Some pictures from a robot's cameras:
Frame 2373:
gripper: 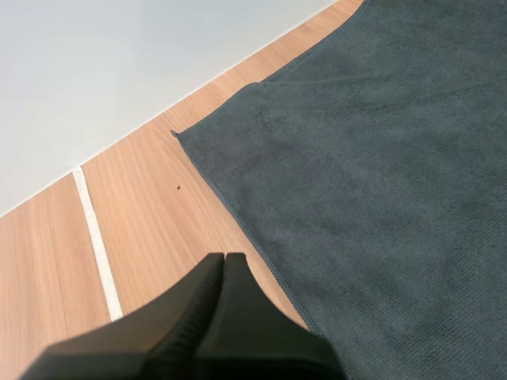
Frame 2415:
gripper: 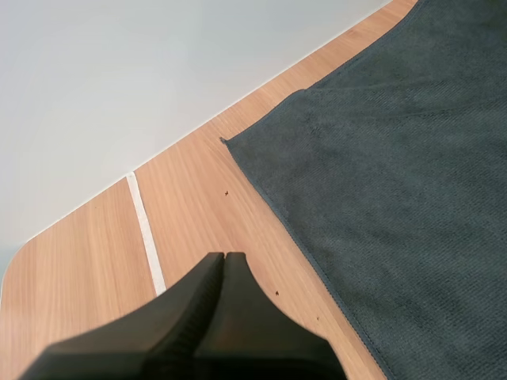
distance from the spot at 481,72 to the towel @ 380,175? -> 14.2 cm
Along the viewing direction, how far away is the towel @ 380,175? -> 27.6 cm
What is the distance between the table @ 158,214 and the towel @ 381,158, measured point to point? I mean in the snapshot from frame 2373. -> 22.6 cm
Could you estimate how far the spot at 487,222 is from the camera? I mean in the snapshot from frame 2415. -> 22.8 cm
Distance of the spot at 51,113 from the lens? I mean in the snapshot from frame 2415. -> 30.7 cm
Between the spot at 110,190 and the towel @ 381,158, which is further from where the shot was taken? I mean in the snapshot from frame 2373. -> the spot at 110,190
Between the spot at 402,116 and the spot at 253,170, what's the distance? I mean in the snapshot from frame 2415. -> 15.7 cm
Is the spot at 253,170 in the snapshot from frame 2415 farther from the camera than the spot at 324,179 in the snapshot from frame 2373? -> yes
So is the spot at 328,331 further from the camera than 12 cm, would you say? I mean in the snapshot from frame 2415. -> yes
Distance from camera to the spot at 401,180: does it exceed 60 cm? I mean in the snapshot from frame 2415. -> no
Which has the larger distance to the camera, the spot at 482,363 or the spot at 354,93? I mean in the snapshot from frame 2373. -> the spot at 354,93
